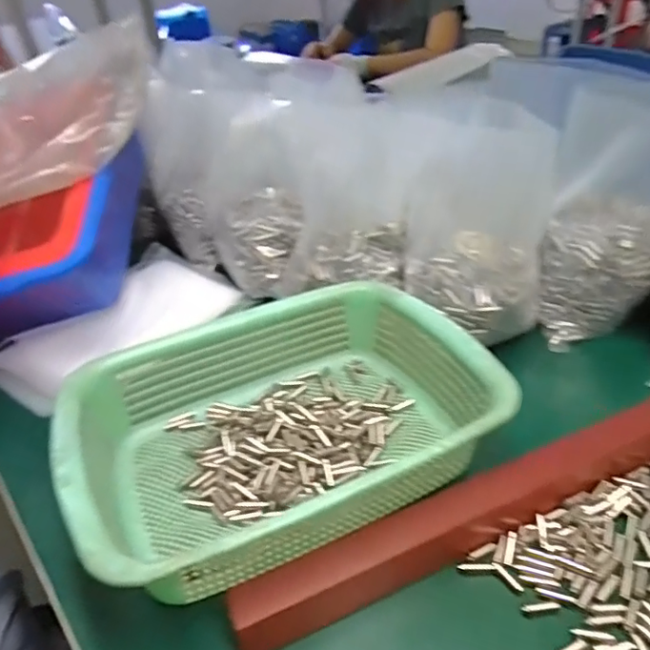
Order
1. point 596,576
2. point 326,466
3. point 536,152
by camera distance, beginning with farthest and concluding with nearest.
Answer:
point 536,152 → point 326,466 → point 596,576

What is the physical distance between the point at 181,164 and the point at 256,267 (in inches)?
6.65

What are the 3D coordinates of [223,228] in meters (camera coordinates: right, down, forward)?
(-0.115, -0.109, 0.621)

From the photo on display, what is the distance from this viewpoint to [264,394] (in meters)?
0.49

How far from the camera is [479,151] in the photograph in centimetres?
50.5

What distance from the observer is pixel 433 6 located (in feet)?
4.64

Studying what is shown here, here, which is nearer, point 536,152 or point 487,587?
point 487,587

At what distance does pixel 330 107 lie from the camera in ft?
2.00

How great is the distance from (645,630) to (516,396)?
0.479ft

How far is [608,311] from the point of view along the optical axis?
508 millimetres

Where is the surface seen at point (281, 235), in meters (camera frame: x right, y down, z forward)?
(-0.050, -0.102, 0.630)

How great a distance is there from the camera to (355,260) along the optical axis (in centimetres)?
53.1

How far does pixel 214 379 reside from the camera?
1.607ft

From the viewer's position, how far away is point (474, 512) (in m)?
0.35

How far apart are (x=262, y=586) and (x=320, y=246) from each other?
333mm

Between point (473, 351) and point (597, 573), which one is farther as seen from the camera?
point (473, 351)

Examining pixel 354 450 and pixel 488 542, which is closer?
pixel 488 542

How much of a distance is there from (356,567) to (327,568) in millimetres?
17

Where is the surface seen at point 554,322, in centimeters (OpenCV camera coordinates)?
(22.4, -0.2, 53.7)

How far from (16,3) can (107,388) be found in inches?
49.65

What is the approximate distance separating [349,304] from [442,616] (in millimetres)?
268

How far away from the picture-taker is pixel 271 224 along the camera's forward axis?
63.0cm

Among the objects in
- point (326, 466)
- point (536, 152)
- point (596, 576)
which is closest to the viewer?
point (596, 576)
